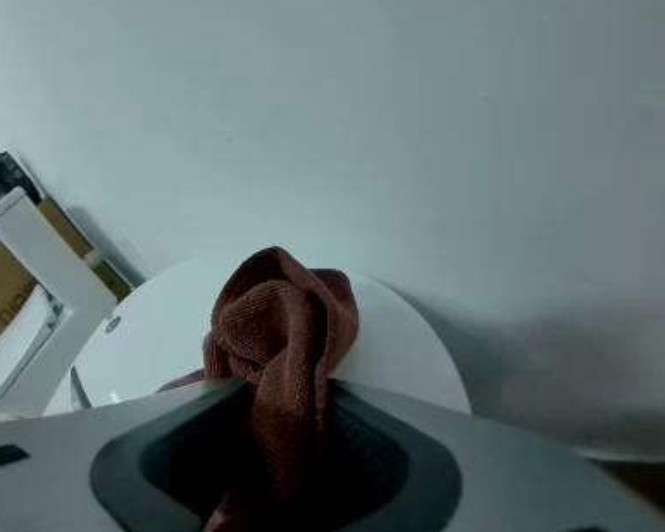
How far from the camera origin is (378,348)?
0.16 metres

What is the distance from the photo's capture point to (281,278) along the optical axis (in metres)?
0.12

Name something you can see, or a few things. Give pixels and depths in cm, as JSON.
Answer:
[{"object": "bunched rust-brown cloth", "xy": [285, 319], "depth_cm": 10.8}]

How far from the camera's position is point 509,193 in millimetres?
120

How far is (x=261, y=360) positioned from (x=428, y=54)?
15.0 centimetres

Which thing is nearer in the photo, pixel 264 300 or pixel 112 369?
pixel 264 300

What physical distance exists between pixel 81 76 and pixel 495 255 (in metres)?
0.41

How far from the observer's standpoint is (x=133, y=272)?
0.69 m

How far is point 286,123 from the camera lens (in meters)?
0.14

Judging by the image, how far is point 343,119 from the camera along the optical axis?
126 mm

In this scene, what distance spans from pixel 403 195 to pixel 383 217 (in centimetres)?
2.2

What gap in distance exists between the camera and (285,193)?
182 mm

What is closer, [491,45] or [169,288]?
[491,45]

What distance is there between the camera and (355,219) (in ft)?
0.57

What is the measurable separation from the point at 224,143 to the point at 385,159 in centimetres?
11.6

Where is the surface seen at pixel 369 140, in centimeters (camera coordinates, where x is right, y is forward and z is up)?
(2.1, 13.0, 6.6)

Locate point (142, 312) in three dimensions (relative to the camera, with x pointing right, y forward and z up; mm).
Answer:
(-188, 217, -51)

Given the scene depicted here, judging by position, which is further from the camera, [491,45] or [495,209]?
[495,209]
